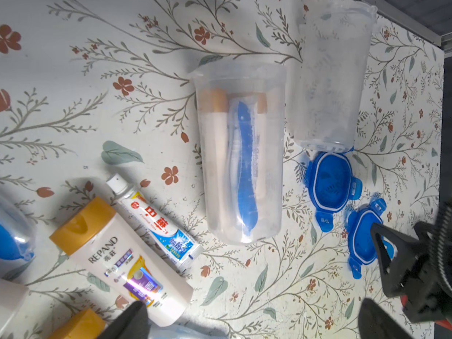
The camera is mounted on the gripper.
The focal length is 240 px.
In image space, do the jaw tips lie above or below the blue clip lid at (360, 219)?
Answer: below
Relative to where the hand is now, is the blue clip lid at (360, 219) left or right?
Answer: right
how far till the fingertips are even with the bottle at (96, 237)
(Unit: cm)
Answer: approx. 7.8 cm
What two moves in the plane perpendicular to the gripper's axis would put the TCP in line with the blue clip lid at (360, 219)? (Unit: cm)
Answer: right by 17.7 cm, down by 14.8 cm
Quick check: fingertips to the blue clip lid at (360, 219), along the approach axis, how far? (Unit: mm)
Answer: approx. 252 mm
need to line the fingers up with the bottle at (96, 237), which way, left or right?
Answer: left
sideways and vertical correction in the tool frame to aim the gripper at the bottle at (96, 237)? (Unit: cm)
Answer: left by 11.2 cm, down by 3.3 cm
